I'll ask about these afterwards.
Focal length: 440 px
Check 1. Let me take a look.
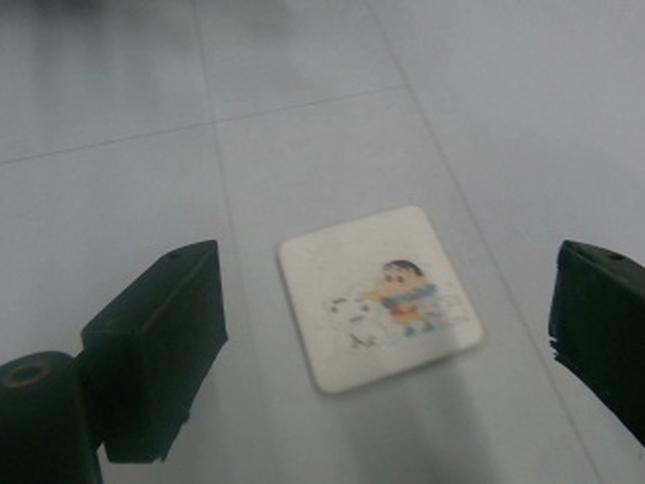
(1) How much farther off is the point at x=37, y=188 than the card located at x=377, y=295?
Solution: Roughly 3 cm farther from the camera.
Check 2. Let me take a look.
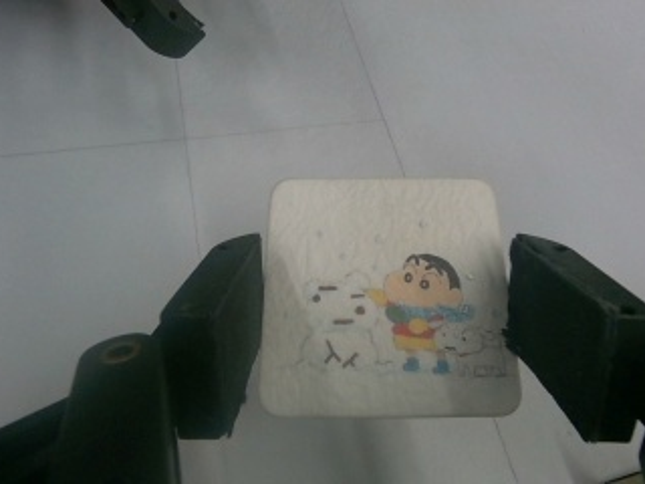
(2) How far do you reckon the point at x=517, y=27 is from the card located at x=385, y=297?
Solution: About 24 cm.
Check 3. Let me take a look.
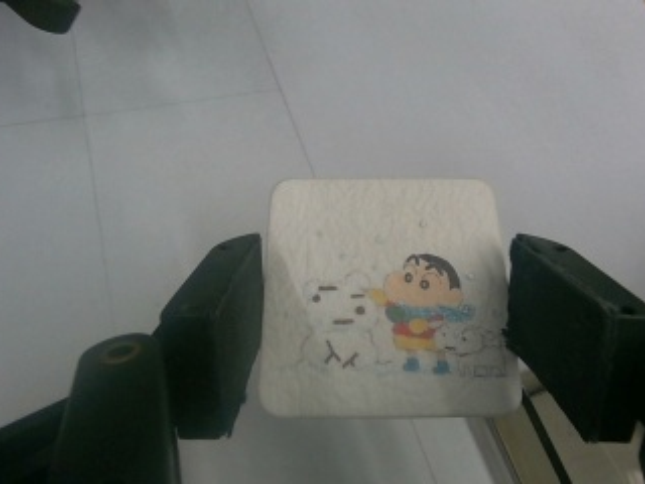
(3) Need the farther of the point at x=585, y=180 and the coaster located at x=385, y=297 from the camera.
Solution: The point at x=585, y=180 lies farther out.
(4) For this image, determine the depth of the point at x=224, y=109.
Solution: Somewhere near 21 cm.
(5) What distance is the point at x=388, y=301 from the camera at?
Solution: It's roughly 9 cm from the lens.
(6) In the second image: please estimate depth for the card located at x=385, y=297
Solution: Estimated at 9 cm.
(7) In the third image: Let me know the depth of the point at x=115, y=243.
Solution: Somewhere near 18 cm.
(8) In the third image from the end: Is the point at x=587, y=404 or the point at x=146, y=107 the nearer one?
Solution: It looks like the point at x=587, y=404 is nearer.
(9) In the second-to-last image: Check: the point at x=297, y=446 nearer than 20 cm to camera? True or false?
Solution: true
